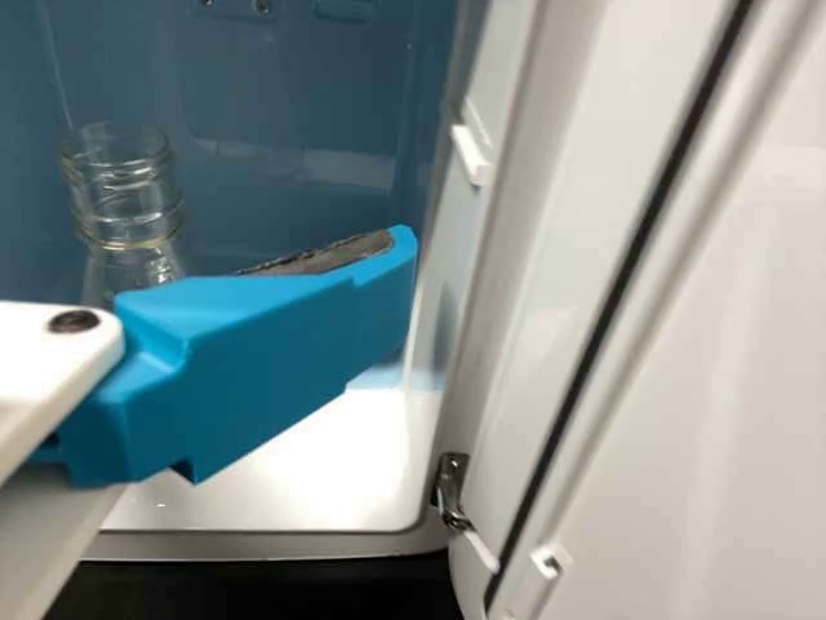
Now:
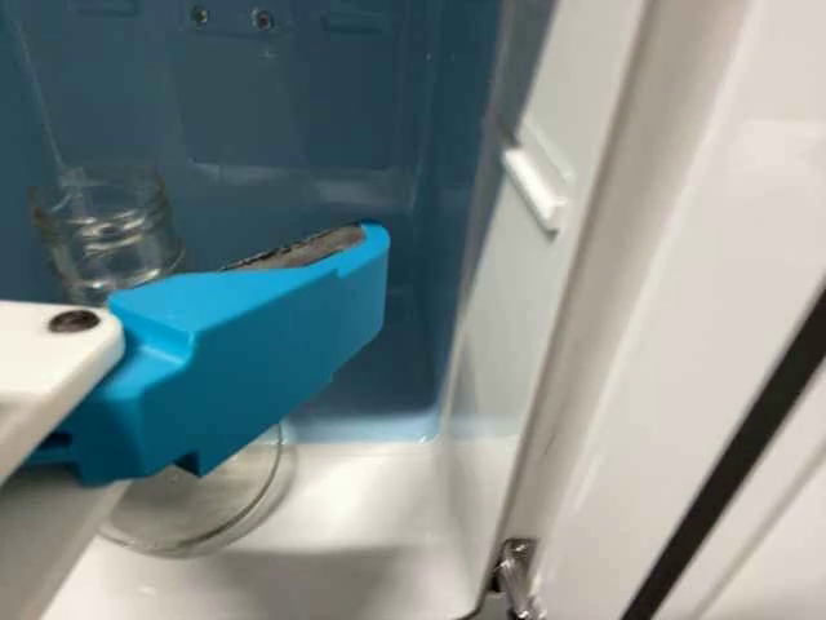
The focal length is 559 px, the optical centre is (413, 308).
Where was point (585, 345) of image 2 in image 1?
[500, 280]
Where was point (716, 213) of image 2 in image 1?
[583, 169]
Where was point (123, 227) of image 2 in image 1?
[133, 173]
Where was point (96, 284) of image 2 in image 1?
[108, 220]
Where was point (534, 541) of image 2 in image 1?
[466, 456]
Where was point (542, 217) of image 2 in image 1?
[471, 175]
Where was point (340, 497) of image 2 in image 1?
[309, 431]
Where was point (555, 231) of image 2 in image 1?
[479, 186]
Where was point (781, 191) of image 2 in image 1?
[620, 151]
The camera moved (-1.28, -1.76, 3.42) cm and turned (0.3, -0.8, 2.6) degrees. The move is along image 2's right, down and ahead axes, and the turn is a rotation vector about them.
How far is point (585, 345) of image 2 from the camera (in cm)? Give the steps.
Match in image 1: (500, 280)
Lens distortion: small
With the camera's turn undone = (500, 280) rotated by (-0.3, 0.8, -2.6) degrees = (507, 279)
Disparity in x = 507 - 585 = -78 px
Pixels from centre = 507 - 413 = 94 px
Depth = (focal length · move right - pixels from centre · move ahead) / disparity = (559 · (-1.28) - 94 · 3.42) / (-78) = (-715.52 - 321.48) / (-78) = -1037 / (-78) = 13.3 cm
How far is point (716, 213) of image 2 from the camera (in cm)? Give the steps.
Match in image 1: (583, 169)
Lens distortion: small
With the camera's turn undone = (583, 169) rotated by (-0.3, 0.8, -2.6) degrees = (585, 164)
Disparity in x = 585 - 716 = -131 px
Pixels from centre = 585 - 413 = 172 px
Depth = (focal length · move right - pixels from centre · move ahead) / disparity = (559 · (-1.28) - 172 · 3.42) / (-131) = (-715.52 - 588.24) / (-131) = -1303.76 / (-131) = 10.0 cm
